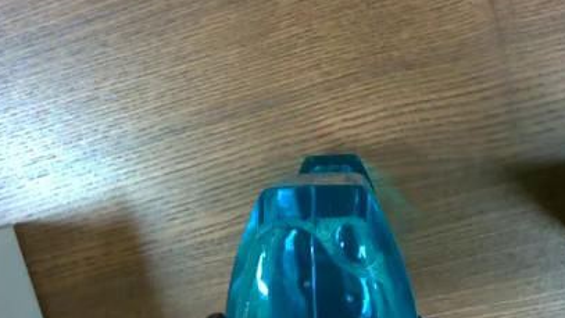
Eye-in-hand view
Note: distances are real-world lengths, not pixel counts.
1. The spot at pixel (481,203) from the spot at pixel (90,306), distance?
About 7.8 in.
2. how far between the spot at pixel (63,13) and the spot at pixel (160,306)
About 5.8 in.
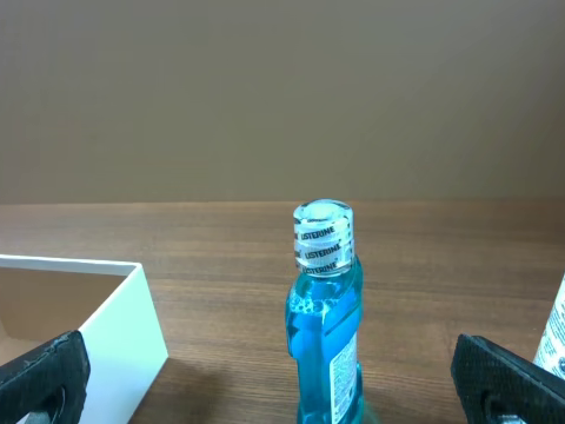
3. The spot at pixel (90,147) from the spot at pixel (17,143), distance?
About 5.7 in.
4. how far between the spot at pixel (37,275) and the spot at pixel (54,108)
About 16.1 in.
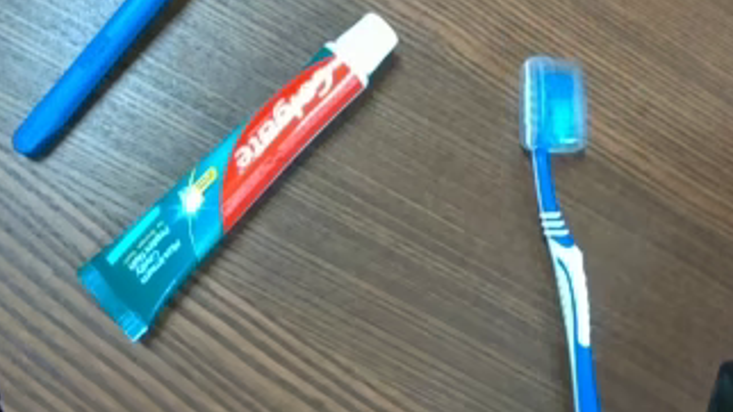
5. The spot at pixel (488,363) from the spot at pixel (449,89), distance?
About 4.2 in.
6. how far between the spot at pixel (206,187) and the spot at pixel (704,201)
About 7.7 in.
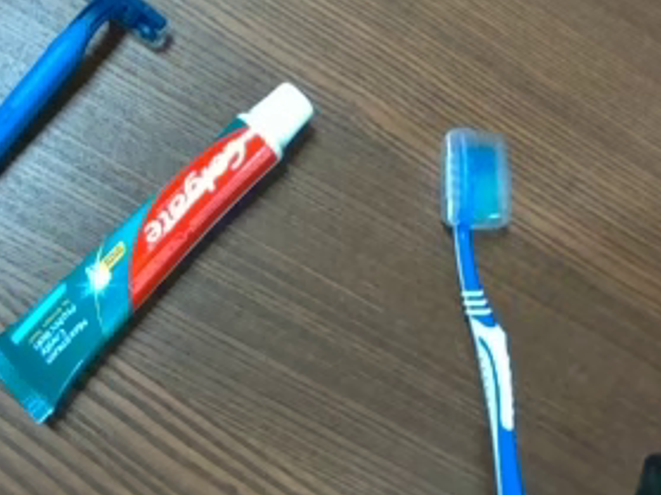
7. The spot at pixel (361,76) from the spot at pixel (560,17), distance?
About 3.4 in.
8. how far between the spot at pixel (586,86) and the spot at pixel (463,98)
About 2.0 in.
